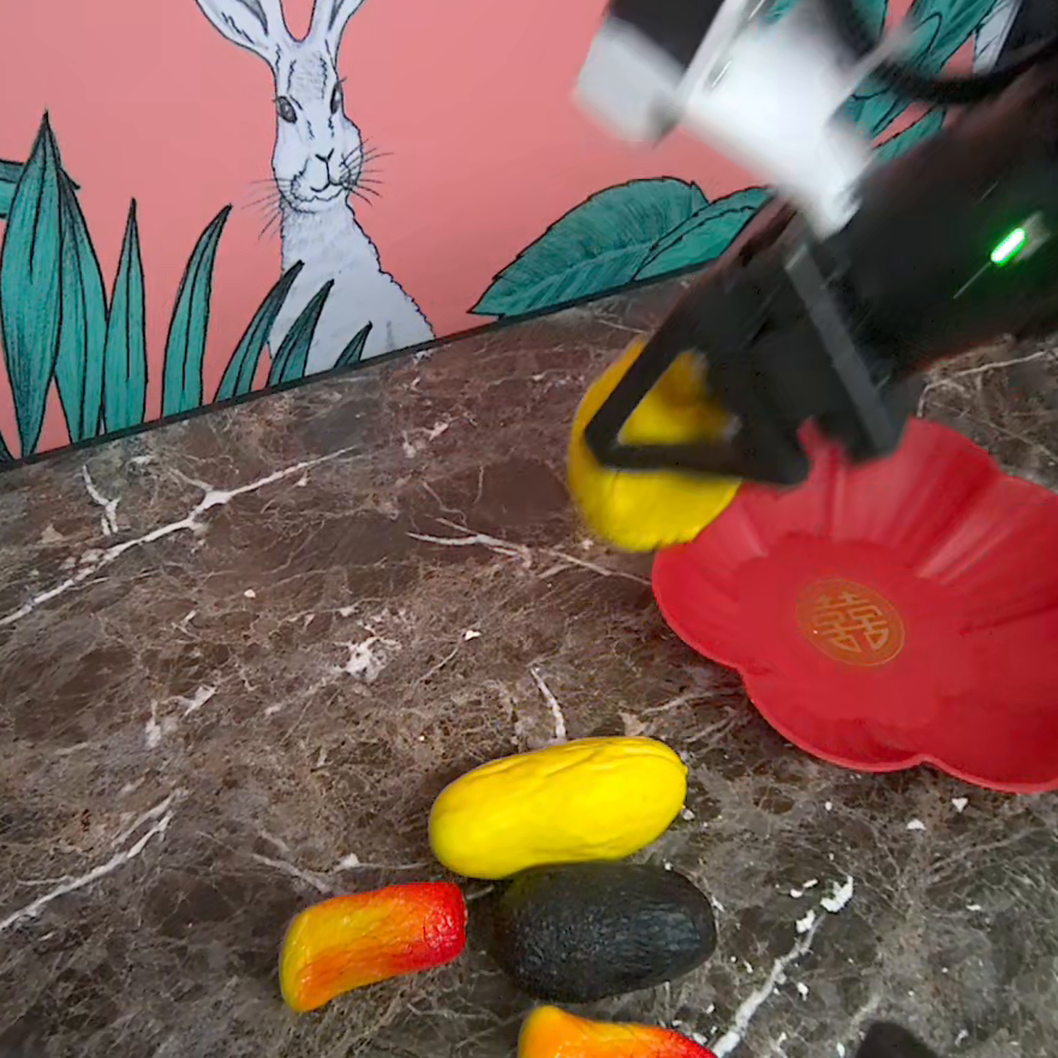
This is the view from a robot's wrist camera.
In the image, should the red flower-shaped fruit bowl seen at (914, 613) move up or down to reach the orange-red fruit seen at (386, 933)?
down
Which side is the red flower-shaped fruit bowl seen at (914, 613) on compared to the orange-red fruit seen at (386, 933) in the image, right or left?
right
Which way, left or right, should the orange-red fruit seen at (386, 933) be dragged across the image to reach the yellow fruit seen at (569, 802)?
right
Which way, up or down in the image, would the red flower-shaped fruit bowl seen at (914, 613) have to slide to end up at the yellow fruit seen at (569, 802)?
down
